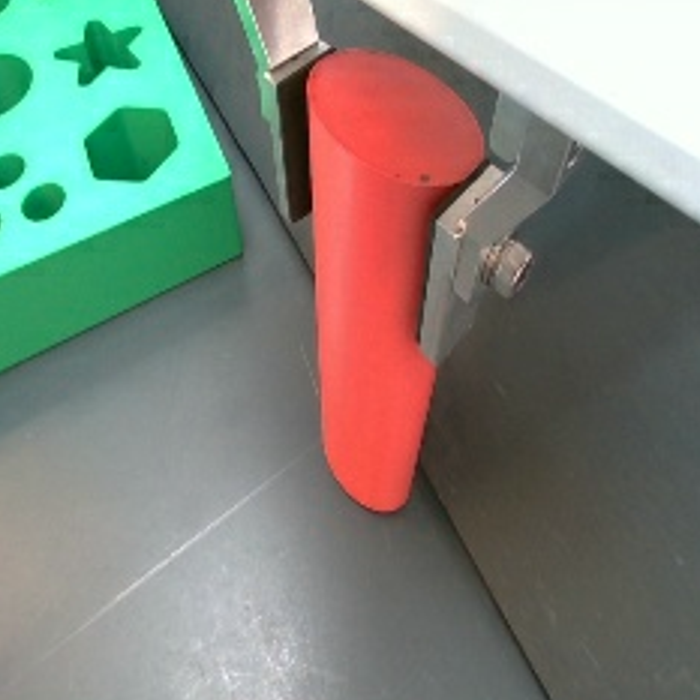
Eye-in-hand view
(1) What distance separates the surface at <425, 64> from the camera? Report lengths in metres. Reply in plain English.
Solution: Measured from the camera, the surface at <425, 64> is 0.239 metres away.
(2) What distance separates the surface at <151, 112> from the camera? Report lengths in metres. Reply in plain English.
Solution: In camera coordinates, the surface at <151, 112> has a depth of 0.279 metres.
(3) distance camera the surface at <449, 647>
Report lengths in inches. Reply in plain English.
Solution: In this image, the depth of the surface at <449, 647> is roughly 8.3 inches.
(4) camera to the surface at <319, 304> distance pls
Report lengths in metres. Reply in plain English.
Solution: The z-distance from the camera to the surface at <319, 304> is 0.157 metres.
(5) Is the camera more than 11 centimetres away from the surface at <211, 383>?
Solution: yes
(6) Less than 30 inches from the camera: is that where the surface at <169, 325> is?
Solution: yes
